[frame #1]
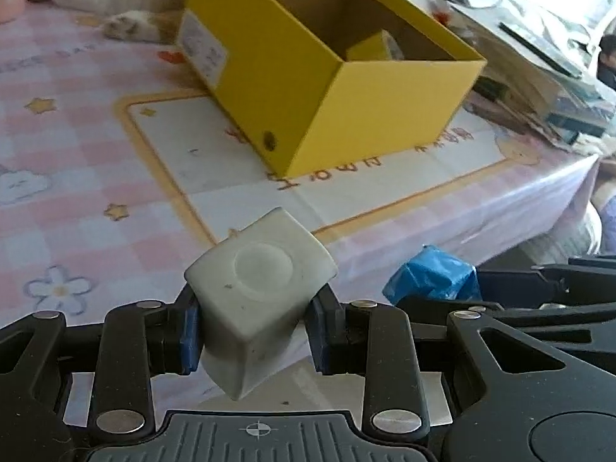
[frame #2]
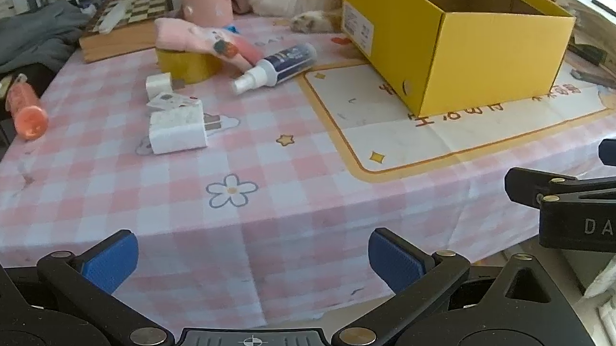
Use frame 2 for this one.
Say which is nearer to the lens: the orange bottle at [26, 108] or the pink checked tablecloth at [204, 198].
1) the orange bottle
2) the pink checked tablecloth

2

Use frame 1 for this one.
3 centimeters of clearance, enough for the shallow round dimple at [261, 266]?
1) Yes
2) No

1

